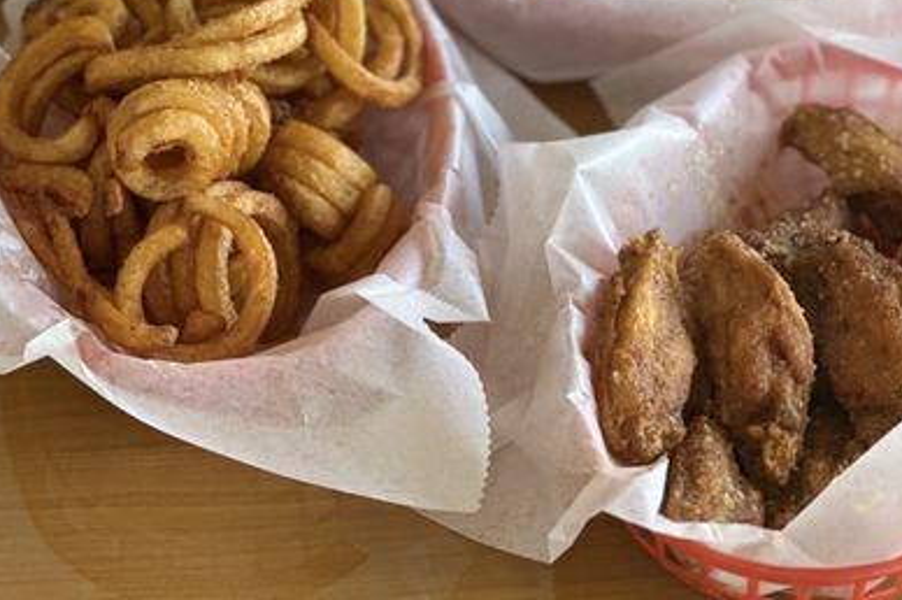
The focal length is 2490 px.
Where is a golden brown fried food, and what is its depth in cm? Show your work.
Location: (752, 352)
Edge pixels: (721, 233), (784, 482)
Span in the image = sqrt((784 - 721)**2 + (482 - 233)**2) = 257 px
True span ~ 8.0 cm
Distance = focal length * true span / span in the image = 2490 * 8.0 / 257 = 77.5 cm
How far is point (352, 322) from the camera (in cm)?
78.5
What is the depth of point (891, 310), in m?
0.78
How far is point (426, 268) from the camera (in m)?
0.81
